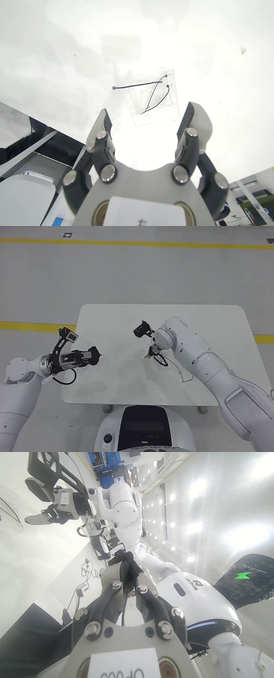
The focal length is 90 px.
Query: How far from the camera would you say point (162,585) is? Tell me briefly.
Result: From the lens, point (162,585) is about 0.47 m away.
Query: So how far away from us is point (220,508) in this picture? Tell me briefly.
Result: In this image, the depth of point (220,508) is roughly 2.99 m.
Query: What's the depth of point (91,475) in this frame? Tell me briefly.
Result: In camera coordinates, point (91,475) has a depth of 4.05 m.
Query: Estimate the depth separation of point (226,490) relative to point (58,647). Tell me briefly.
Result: Compared with point (58,647), point (226,490) is farther from the lens by 2.23 m.
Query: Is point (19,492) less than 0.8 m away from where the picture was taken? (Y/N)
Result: Y
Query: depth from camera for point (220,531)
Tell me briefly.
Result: In this image, the depth of point (220,531) is roughly 3.09 m.
